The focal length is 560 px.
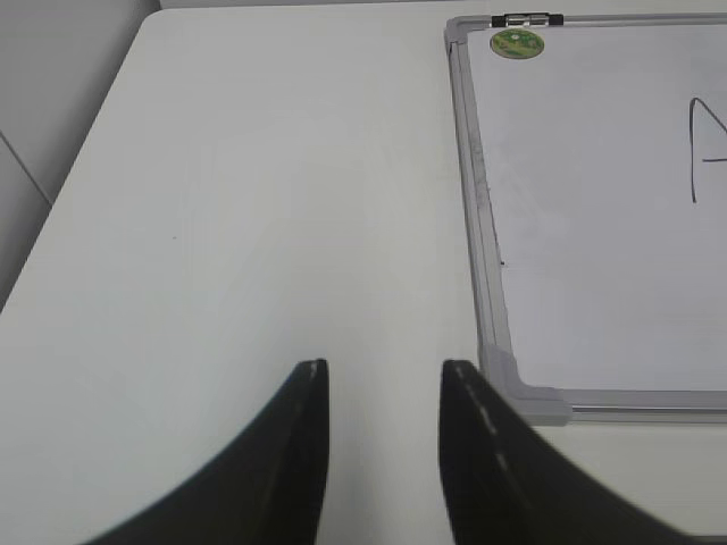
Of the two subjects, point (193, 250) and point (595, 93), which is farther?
point (595, 93)

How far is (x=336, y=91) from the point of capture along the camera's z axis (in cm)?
56.3

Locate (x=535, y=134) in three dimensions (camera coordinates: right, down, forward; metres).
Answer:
(0.154, -0.107, 0.502)

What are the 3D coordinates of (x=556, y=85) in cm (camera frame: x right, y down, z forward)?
(18.6, -16.3, 54.5)

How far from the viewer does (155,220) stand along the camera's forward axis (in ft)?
1.518

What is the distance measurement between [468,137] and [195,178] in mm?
245

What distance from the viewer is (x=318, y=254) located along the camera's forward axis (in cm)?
43.4

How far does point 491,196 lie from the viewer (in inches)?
18.03

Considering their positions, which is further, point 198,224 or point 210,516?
point 198,224

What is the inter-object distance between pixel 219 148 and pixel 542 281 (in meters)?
0.308

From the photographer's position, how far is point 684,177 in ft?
1.507

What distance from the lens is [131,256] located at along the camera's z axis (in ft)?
1.445

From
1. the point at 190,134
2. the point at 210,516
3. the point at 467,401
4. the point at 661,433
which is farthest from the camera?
the point at 190,134

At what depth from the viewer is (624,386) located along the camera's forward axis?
0.352 metres

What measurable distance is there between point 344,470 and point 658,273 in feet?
0.853

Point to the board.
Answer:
[602,250]

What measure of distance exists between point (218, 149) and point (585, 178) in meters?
0.323

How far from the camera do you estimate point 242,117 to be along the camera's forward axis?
0.544m
